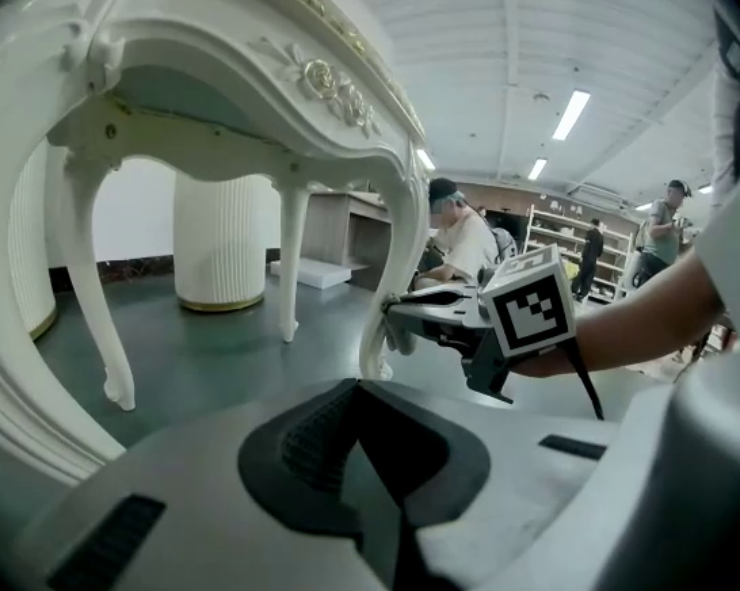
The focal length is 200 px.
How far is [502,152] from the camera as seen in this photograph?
128.01 inches

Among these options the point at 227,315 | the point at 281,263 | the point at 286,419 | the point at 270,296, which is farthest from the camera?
the point at 270,296

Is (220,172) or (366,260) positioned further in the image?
(366,260)

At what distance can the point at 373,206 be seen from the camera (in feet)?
3.883

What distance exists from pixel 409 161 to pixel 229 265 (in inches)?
19.53

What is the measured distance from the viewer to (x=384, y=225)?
1.557m

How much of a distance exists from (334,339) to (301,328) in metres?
0.096

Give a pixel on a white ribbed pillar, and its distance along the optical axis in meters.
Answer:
[218, 239], 0.423 meters

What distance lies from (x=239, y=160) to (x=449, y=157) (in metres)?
5.462

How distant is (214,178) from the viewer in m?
0.212

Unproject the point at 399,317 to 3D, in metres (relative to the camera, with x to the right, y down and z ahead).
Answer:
(0.035, 0.027, 0.243)

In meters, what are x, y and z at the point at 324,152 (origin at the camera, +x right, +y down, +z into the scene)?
(-0.029, -0.093, 0.112)

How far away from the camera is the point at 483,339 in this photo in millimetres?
168

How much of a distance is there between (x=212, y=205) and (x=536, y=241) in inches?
228.59

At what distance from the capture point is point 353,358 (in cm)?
43.4

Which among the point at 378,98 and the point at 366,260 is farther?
the point at 366,260

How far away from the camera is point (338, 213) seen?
1038 millimetres

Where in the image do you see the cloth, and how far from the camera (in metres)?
[395, 331], 0.265 metres

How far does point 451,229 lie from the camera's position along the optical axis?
106.6 cm
